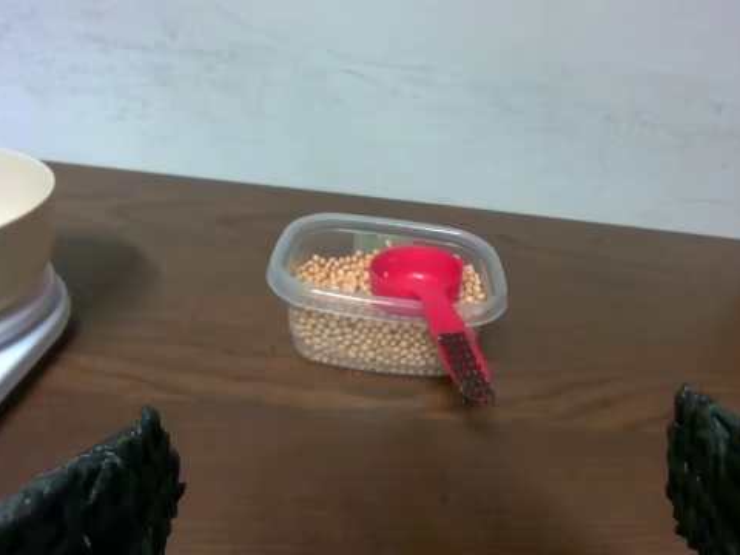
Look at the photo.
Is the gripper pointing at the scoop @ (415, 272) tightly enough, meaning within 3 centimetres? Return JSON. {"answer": false}
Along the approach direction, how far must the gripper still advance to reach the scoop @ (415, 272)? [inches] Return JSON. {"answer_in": 9.9}
